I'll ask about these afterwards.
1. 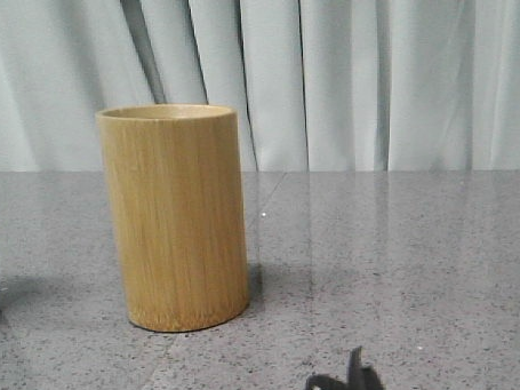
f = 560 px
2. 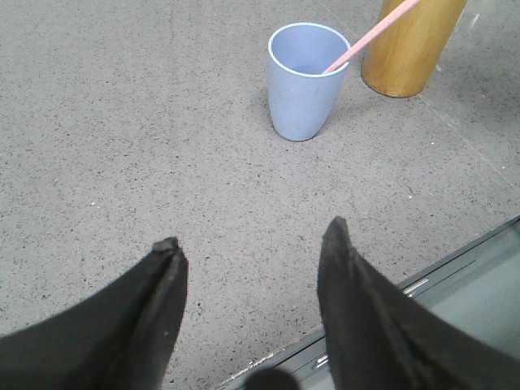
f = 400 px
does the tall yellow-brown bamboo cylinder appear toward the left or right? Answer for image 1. Left.
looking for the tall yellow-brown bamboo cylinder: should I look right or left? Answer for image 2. Right.
